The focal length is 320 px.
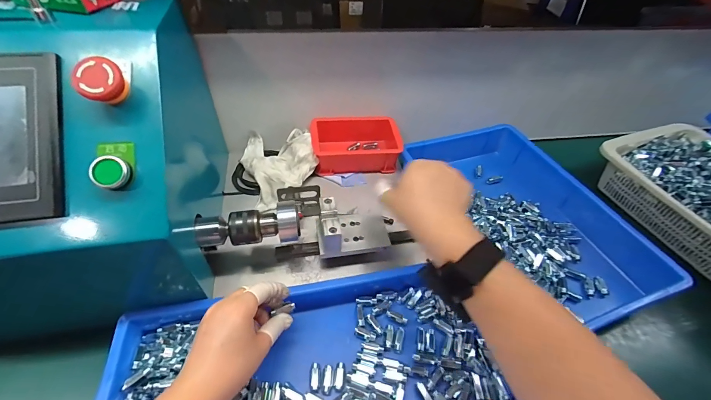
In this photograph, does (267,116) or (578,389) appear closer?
(578,389)

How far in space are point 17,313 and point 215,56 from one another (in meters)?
0.412

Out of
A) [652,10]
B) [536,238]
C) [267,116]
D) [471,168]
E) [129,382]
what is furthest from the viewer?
[652,10]

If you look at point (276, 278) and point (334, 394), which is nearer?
point (334, 394)

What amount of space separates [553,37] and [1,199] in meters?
0.746

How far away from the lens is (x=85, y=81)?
27.1cm

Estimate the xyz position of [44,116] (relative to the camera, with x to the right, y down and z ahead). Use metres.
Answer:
(-0.271, -0.073, 0.281)

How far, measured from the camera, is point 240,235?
37.0cm

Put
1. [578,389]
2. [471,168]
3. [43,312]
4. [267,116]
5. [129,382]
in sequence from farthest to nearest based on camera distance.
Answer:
1. [471,168]
2. [267,116]
3. [43,312]
4. [129,382]
5. [578,389]

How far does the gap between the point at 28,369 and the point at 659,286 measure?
741mm

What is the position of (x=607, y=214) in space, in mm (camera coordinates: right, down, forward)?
(383, 22, 490)

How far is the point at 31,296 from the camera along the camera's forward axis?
0.387 metres

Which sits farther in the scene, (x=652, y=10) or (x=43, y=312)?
(x=652, y=10)

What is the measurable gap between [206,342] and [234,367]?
0.034 meters

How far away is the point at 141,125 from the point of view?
299 millimetres

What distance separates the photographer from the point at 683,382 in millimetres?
541

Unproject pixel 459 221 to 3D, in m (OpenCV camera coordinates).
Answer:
(0.103, 0.021, 0.318)

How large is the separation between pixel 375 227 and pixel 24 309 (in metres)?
0.435

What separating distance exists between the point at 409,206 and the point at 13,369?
471mm

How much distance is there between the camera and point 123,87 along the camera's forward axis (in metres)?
0.285

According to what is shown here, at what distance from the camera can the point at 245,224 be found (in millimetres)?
369

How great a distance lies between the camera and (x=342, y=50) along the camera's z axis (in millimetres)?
510

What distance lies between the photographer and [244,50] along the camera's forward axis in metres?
0.480
